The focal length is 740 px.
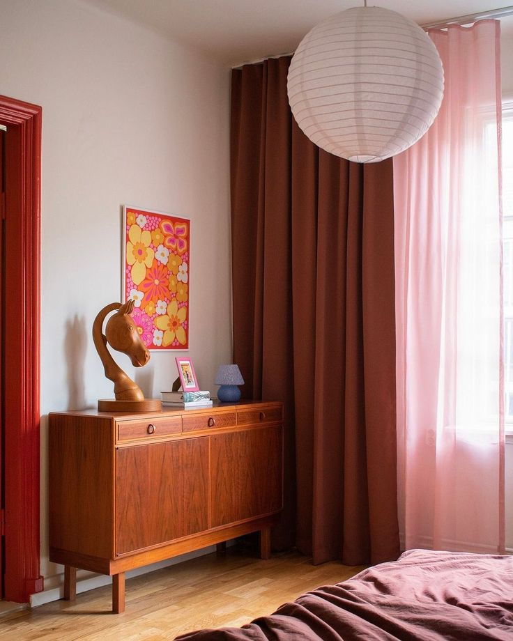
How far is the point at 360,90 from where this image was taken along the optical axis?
1957 mm

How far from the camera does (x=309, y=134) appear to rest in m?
2.16

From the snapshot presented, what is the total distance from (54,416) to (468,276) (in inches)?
84.4

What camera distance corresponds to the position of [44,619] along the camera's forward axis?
10.2 ft

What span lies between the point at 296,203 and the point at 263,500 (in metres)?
1.65

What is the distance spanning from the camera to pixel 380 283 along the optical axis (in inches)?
153

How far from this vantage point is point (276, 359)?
165 inches

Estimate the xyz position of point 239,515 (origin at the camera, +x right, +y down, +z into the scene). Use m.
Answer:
(-0.09, 1.00, 3.78)

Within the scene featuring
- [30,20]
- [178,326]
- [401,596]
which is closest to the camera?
[401,596]

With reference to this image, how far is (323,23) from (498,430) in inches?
92.7

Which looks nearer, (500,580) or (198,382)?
(500,580)

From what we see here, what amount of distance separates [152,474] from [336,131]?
1.86 metres

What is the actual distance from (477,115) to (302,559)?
2.53 m

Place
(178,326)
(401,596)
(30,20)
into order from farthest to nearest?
1. (178,326)
2. (30,20)
3. (401,596)

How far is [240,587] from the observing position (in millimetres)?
3523

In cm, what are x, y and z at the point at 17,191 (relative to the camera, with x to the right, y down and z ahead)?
(-106, -57, 326)

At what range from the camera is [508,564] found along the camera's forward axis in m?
2.15

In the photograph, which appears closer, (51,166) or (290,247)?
(51,166)

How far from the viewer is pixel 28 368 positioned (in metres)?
3.25

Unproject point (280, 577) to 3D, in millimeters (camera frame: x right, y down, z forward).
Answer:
(120, 1288, 3688)

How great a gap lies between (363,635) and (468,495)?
2.32m

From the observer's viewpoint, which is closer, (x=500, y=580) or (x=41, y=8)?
(x=500, y=580)

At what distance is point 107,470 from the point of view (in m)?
3.11
